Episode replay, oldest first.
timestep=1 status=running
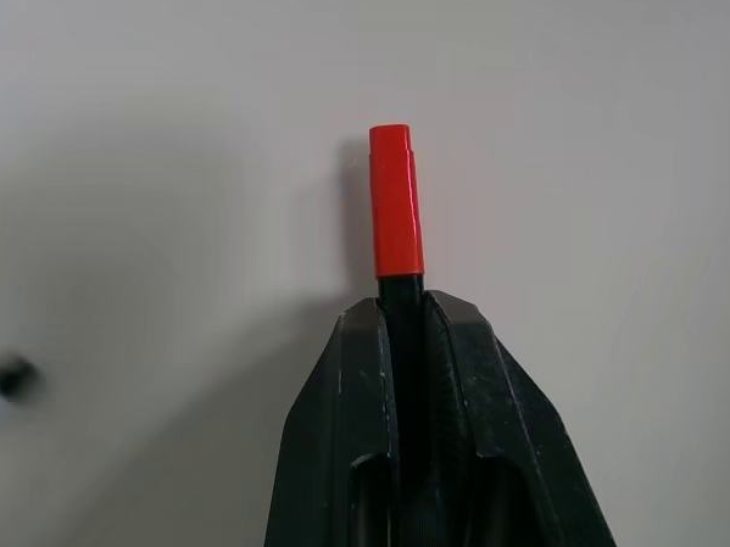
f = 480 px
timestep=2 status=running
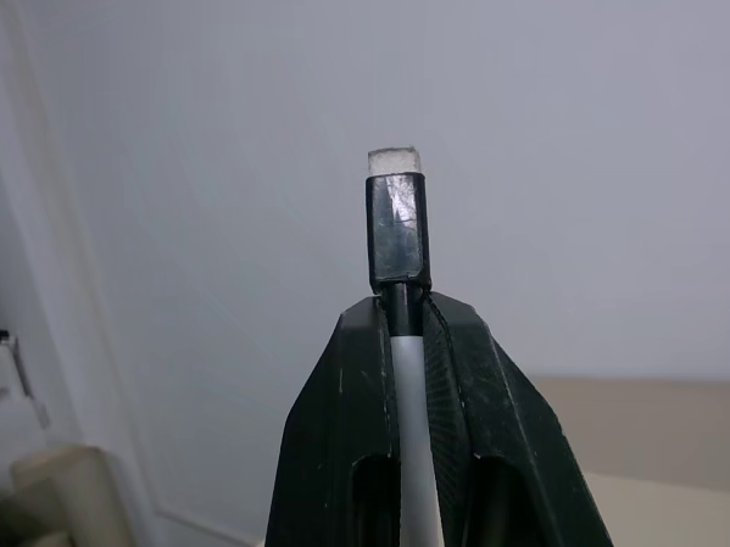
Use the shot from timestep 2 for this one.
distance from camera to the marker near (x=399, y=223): 4 in
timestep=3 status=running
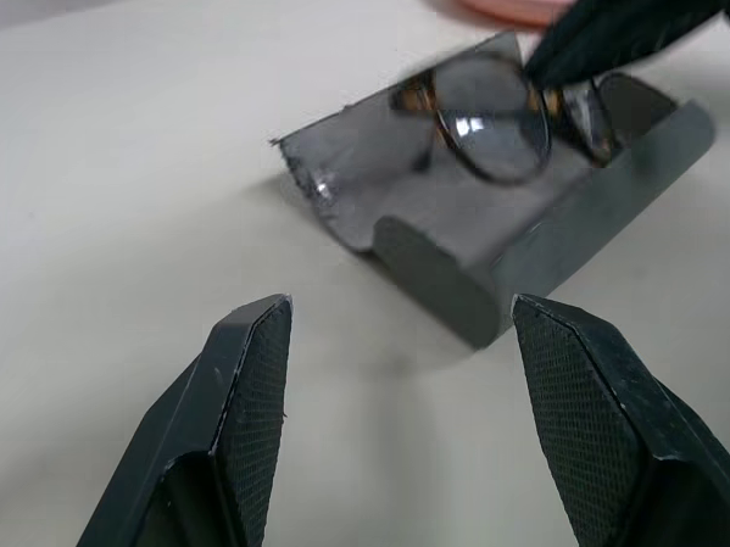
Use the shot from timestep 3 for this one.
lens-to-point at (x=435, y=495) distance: 5 in
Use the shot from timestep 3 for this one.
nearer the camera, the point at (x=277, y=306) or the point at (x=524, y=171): the point at (x=277, y=306)
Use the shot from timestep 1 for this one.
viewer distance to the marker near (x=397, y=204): 4 in
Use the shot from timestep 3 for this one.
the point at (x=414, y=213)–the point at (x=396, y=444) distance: 4 in
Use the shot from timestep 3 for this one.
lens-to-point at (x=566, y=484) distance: 3 in
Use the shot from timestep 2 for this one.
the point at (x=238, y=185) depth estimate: 31 in
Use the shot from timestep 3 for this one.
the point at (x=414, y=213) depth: 8 in
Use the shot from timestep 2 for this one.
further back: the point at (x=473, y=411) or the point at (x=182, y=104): the point at (x=182, y=104)
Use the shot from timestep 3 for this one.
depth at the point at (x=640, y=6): 6 in
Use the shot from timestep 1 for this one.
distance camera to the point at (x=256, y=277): 4 in
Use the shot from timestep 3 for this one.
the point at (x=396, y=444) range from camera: 5 in
